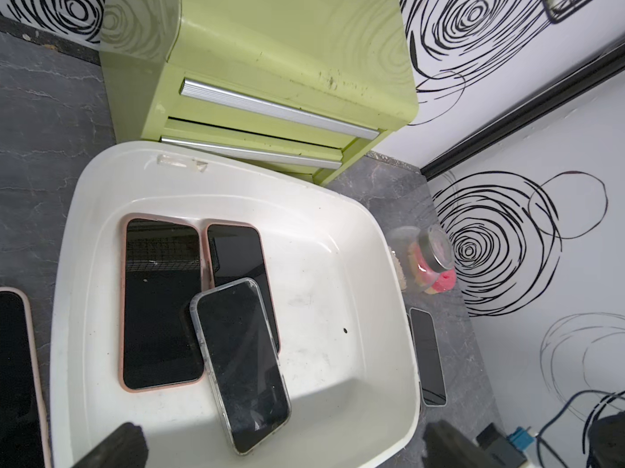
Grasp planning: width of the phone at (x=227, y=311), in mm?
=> 76 mm
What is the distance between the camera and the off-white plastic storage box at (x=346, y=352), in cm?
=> 40.6 cm
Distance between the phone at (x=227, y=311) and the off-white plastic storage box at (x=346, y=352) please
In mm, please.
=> 185 mm
